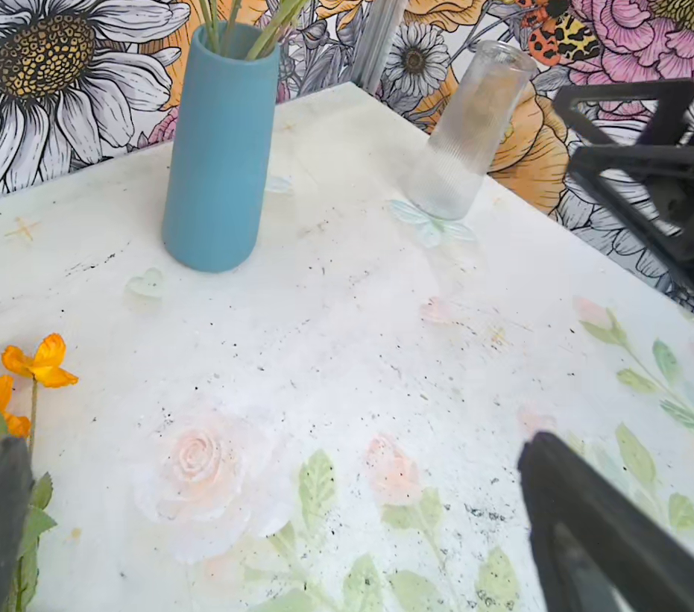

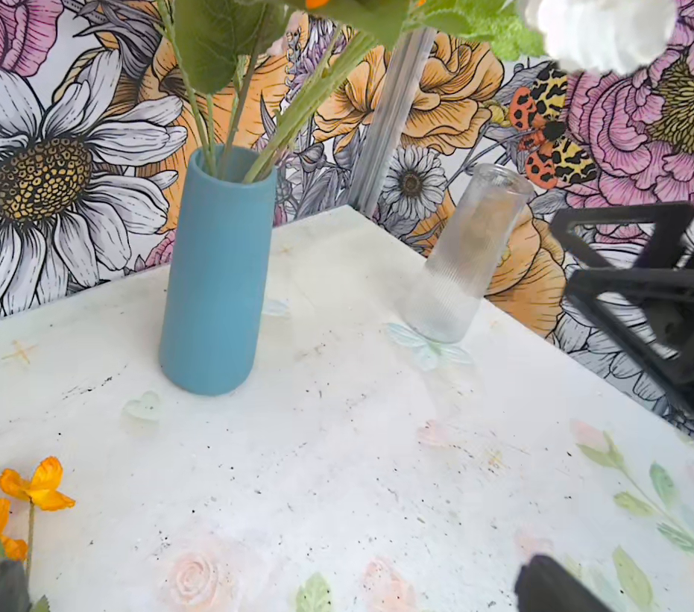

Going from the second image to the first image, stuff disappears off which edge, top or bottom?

top

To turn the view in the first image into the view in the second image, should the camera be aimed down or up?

up

